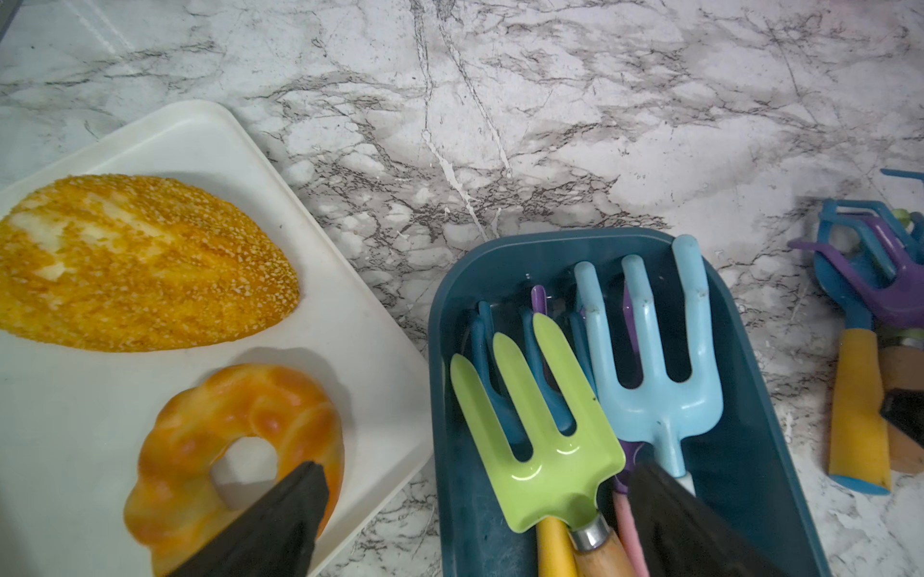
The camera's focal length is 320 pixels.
Q: In which lateral direction, left or right, does the white tray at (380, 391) sit relative to the gripper?
A: Left.
Q: Are the gripper fingertips closer than 11 cm to the dark teal storage box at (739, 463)? Return a boolean.
A: False
Q: Along the approach axis only, how far from the fingertips to the white tray? Roughly is fine.
A: 9 cm.
Q: What's the camera's distance to the glazed doughnut at (267, 401)? Roughly is fine.
A: 17 cm.
Q: The glazed doughnut at (267, 401) left of the gripper? Return a boolean.
A: True
